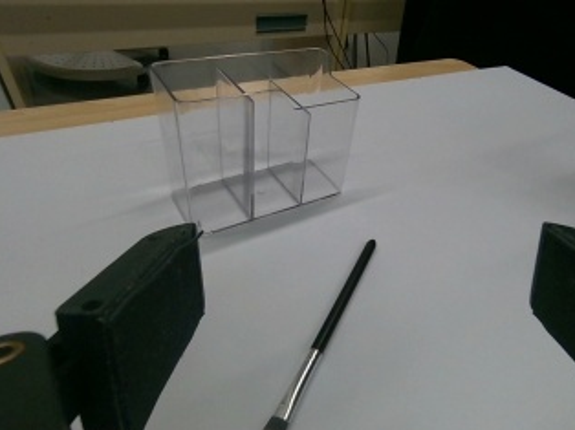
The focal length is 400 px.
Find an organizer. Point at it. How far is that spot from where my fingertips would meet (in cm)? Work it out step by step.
Where the fingertips would meet: at (360, 245), depth ≈ 11.4 cm
Organizer: at (257, 108), depth ≈ 23.7 cm
Ahead = object depth - fingertip depth = 23.7 - 11.4 = 12.3 cm
Right of the fingertips ≈ -5.1 cm
Down from the fingertips ≈ -7.3 cm
Straight-line distance = sqrt(ahead^2 + right^2 + down^2) = sqrt(12.3^2 + (-5.1)^2 + (-7.3)^2) = 15.2 cm
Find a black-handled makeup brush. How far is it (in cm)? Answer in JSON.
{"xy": [284, 416], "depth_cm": 19.1}
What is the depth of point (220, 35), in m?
1.42
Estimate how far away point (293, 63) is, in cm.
29.4
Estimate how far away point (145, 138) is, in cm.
36.4
